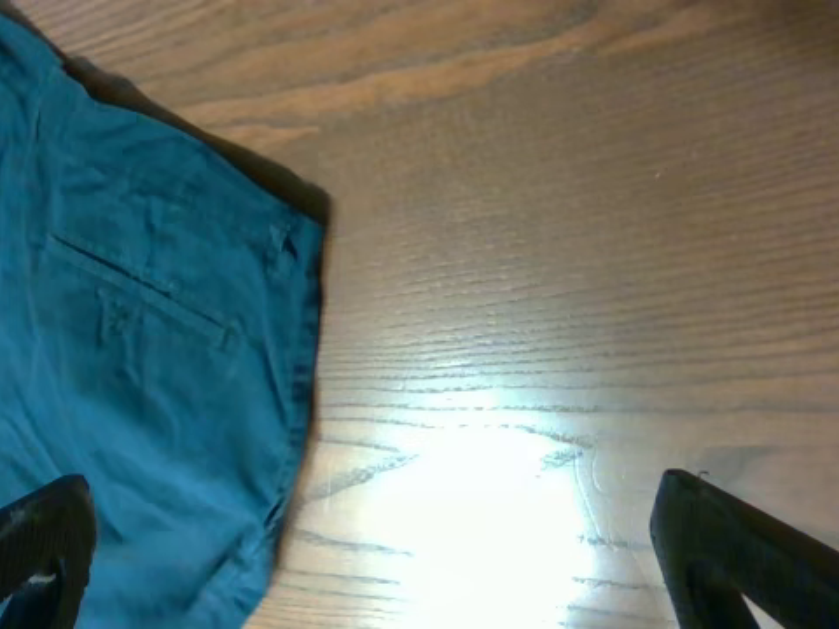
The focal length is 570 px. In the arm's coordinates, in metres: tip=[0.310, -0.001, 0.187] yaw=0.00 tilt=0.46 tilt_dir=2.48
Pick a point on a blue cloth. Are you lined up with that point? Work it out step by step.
Blue cloth: pixel (69, 276)
Going straight down, the gripper lands at: (519, 327)
Offset right in the image ≈ -0.285 m
Offset up in the image ≈ 0.014 m
Image right, in the arm's axes = (cos(yaw), sin(yaw)) = (cos(0.00), sin(0.00)) = (1.000, 0.000)
Image up, in the arm's axes = (-sin(yaw), cos(yaw)) = (0.000, 1.000)
Move = offset right × image right + offset up × image up = -0.285 × (1.000, 0.000) + 0.014 × (0.000, 1.000) = (-0.285, 0.014) m
Goal = tip + move = (0.310, -0.001) + (-0.285, 0.014) = (0.025, 0.013) m
Distance to move = √((-0.285)² + 0.014²) = 0.285 m
Lined up (within 0.02 m)? 0.285 ≥ 0.02, so no
